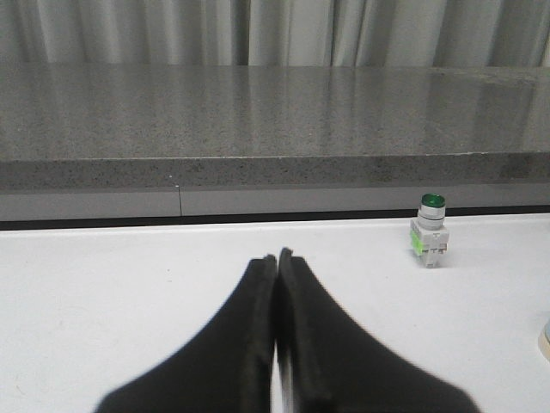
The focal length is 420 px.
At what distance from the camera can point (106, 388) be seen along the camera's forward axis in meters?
0.333

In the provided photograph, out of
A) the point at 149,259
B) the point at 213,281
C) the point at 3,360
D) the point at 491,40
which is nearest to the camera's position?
the point at 3,360

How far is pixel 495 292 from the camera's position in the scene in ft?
1.455

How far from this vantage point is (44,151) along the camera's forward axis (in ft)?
1.711

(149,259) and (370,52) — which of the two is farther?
(370,52)

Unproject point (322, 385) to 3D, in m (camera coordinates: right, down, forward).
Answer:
(0.007, 0.028, 0.061)

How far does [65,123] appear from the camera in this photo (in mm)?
625

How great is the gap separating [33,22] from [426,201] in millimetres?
1053

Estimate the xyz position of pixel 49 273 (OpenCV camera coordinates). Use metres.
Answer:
(-0.244, 0.092, 0.459)

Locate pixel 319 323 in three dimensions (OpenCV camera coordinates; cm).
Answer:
(0.8, 2.6, 8.2)

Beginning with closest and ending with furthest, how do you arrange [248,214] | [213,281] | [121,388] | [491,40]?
1. [121,388]
2. [213,281]
3. [248,214]
4. [491,40]

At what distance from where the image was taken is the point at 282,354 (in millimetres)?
100

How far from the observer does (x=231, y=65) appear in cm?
109.6

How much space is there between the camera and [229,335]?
7.8 centimetres

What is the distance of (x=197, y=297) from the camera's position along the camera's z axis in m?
0.430

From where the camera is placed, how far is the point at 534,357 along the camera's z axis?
1.200 ft

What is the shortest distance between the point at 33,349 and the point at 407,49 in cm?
111.4

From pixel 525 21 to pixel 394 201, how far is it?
904 millimetres

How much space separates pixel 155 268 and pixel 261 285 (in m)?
0.393

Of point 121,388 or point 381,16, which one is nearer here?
point 121,388

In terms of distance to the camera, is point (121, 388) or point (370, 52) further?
point (370, 52)

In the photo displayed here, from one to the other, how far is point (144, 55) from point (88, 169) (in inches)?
27.71

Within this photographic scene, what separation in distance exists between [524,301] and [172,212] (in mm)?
418
